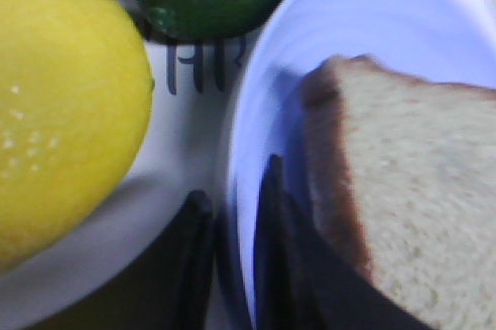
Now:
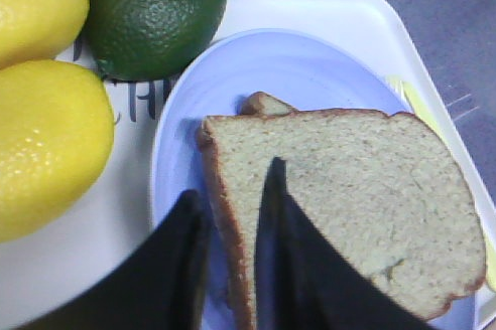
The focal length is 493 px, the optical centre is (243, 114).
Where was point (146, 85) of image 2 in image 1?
[192, 46]
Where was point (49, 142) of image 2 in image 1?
[38, 112]
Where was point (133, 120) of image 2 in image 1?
[173, 92]
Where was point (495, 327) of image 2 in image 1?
out of view
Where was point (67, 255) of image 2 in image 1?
[62, 297]
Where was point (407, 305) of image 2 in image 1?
out of view
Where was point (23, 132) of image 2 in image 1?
out of view
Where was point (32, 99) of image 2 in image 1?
[11, 30]
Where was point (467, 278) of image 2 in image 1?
out of view
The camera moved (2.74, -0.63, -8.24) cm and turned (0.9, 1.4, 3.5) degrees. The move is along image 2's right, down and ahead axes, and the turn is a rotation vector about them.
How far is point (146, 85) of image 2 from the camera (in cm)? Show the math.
Same point in image 1: (192, 46)
Lens distortion: small
With the camera's turn undone = (192, 46) rotated by (-0.9, -1.4, -3.5) degrees = (176, 57)
Parallax in x = 176 - 146 = 30 px
Pixels from centre = 176 - 243 = -67 px
Depth = (focal length * move right - pixels from centre * move ahead) / parallax = (493 * 2.74 - (-67) * (-8.24)) / 30 = (1350.82 - 552.08) / 30 = 798.74 / 30 = 26.6 cm
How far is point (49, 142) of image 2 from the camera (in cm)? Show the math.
Same point in image 1: (38, 112)
Lens distortion: small
With the camera's turn undone = (38, 112) rotated by (-0.9, -1.4, -3.5) degrees = (24, 133)
Parallax in x = 24 - 49 = -25 px
Pixels from centre = 24 - 243 = -219 px
Depth = (focal length * move right - pixels from centre * move ahead) / parallax = (493 * 2.74 - (-219) * (-8.24)) / (-25) = (1350.82 - 1804.56) / (-25) = -453.74 / (-25) = 18.1 cm
